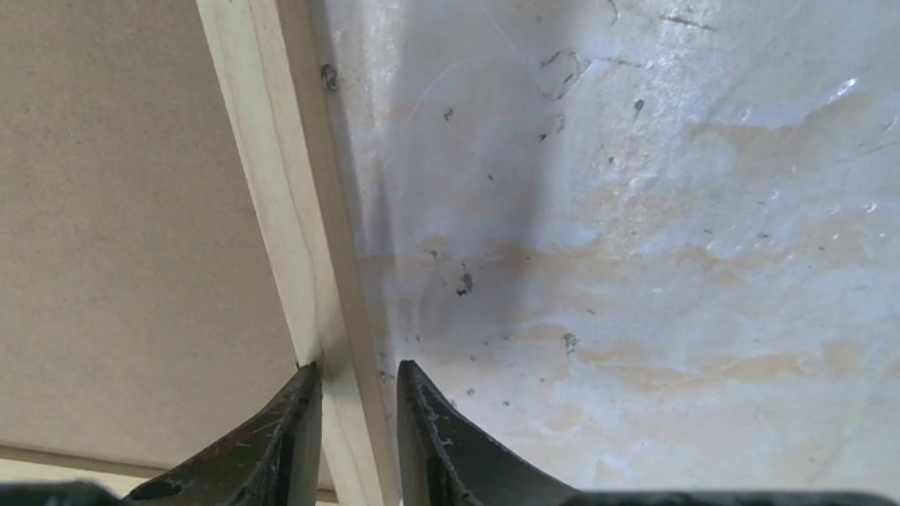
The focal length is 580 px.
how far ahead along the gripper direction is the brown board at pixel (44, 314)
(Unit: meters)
0.030
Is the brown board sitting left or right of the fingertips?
left
